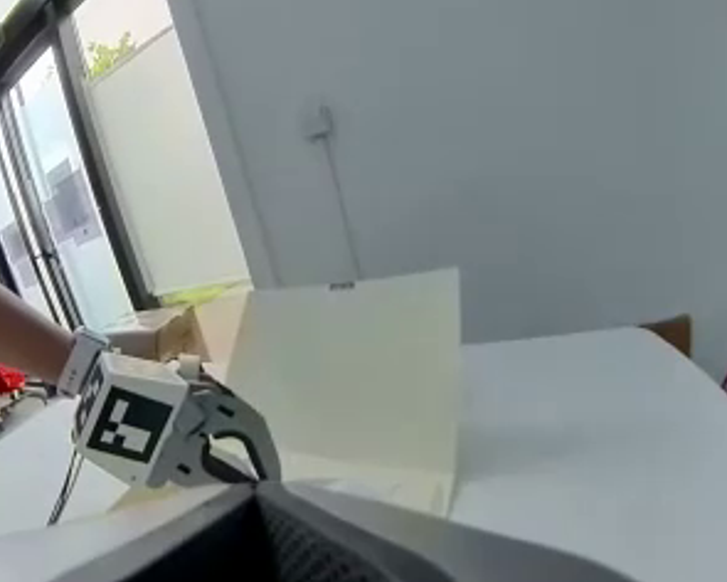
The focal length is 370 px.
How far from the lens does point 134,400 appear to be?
225 mm

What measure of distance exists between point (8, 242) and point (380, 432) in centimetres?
307.9

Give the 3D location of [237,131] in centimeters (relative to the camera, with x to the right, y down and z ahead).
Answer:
(-38.7, -52.8, 111.6)

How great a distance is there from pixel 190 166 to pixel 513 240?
4.322ft

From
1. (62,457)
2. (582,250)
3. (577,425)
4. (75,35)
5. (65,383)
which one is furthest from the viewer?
(75,35)

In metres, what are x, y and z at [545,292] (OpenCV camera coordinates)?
(0.526, 0.002, 1.087)

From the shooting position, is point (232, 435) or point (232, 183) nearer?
point (232, 435)

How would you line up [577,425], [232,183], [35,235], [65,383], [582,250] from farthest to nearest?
[35,235] → [232,183] → [582,250] → [577,425] → [65,383]

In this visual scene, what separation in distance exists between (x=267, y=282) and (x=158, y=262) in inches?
33.56

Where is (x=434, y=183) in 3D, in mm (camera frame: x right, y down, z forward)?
(206, -297, 1059)

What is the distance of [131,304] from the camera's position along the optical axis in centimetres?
183.9

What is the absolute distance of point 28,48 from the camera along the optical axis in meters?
1.382

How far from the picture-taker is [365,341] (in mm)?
469

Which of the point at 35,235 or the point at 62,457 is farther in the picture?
the point at 35,235

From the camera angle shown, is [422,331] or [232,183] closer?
[422,331]

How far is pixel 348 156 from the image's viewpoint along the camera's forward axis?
1080 mm

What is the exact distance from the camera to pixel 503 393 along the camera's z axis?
0.487 meters

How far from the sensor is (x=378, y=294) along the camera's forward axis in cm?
50.1

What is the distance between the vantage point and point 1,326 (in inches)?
8.98

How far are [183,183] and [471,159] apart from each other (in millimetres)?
1224

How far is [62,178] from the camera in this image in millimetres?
1672

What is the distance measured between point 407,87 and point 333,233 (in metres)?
0.473

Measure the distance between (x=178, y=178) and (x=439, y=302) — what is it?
1.507m
